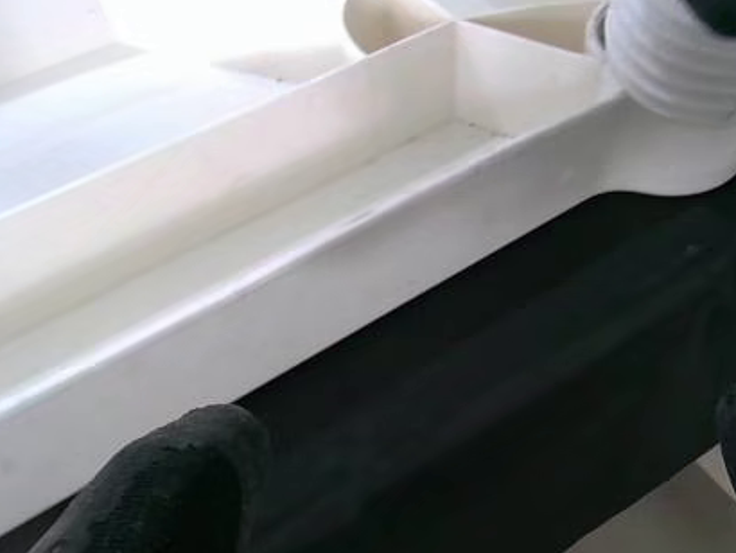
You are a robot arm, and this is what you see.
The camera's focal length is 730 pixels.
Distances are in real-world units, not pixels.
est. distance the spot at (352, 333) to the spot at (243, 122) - 2.4in
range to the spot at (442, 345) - 7.6in
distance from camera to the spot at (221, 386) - 7.0in
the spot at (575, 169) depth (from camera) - 8.1in
